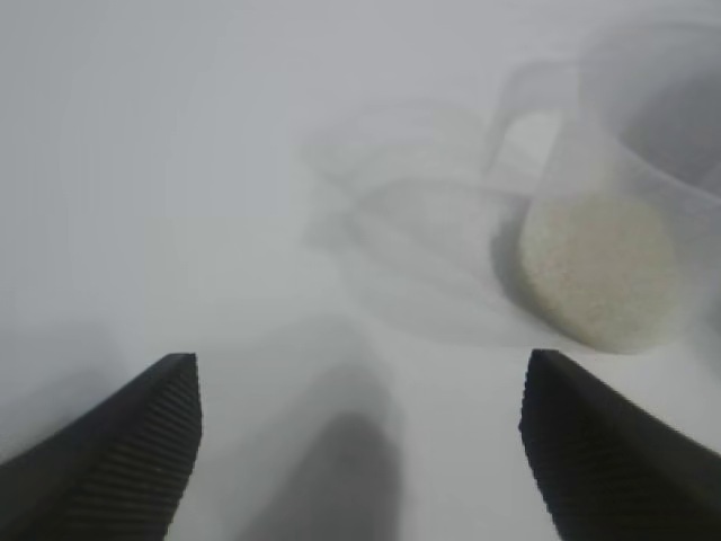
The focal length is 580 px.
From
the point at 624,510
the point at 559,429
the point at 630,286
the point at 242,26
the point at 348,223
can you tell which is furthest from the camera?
the point at 242,26

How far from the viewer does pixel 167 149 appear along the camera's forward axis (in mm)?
247

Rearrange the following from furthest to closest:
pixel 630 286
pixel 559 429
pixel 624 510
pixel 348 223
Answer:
pixel 348 223 > pixel 630 286 > pixel 559 429 > pixel 624 510

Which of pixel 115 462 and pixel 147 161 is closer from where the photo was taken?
pixel 115 462

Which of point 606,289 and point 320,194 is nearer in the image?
point 606,289

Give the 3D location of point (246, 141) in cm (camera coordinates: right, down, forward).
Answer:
(-5.3, -5.3, 25.4)

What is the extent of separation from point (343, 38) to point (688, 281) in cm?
21.4

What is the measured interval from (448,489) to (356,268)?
3.30 inches

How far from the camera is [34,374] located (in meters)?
0.185

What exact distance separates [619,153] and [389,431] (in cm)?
10.5

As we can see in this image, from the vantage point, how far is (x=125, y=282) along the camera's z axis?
0.675ft

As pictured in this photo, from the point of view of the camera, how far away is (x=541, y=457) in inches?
4.49

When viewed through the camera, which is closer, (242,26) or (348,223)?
(348,223)

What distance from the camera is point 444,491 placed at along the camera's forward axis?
0.175m

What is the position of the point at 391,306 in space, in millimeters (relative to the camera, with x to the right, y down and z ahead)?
(9, 16, 210)

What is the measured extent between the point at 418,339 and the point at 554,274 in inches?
2.02

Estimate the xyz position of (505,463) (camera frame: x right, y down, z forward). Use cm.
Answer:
(4.2, 6.2, 18.0)

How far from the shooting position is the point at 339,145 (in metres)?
0.260

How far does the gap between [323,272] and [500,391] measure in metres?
0.075

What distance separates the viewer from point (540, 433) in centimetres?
11.4

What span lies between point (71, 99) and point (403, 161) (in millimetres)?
150

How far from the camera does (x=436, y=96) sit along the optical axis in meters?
0.285

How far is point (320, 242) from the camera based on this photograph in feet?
0.736
